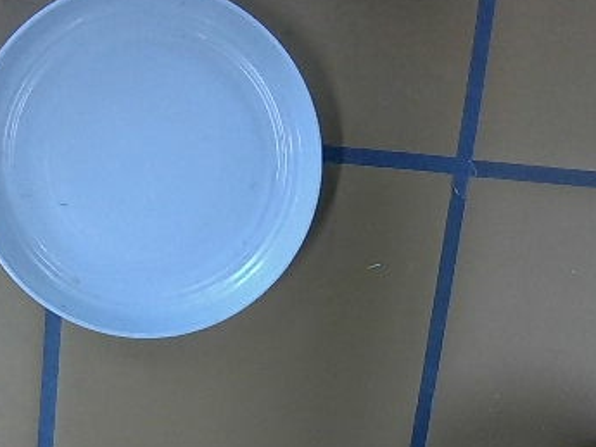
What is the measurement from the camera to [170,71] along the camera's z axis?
0.468 meters

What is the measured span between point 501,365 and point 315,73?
221 mm

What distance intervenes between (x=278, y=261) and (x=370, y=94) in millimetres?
114

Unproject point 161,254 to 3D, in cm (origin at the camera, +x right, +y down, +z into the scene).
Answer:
(-8.2, 1.8, 48.1)

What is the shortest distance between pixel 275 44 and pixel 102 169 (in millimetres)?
123

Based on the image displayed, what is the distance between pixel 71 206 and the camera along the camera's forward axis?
0.468 metres

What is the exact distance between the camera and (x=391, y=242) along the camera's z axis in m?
0.509

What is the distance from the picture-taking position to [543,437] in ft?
1.781

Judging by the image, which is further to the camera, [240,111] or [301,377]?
[301,377]

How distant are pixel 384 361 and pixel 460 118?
0.157 metres

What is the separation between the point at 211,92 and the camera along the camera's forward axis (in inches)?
18.63

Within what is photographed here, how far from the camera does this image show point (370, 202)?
50.4cm

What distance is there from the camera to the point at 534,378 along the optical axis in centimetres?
53.6

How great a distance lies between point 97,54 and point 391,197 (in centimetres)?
19.5

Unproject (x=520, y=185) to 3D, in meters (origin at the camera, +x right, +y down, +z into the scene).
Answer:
(0.136, -0.023, 0.518)

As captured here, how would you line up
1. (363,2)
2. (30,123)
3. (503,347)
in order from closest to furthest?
(30,123), (363,2), (503,347)

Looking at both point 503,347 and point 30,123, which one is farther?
point 503,347

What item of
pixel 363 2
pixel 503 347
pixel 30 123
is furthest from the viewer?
pixel 503 347

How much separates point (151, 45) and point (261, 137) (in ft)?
0.270

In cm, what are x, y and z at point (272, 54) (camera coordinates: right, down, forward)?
(-1.5, -9.5, 46.4)

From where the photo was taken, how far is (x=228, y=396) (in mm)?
505

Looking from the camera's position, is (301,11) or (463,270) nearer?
(301,11)

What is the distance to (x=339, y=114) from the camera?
494 mm
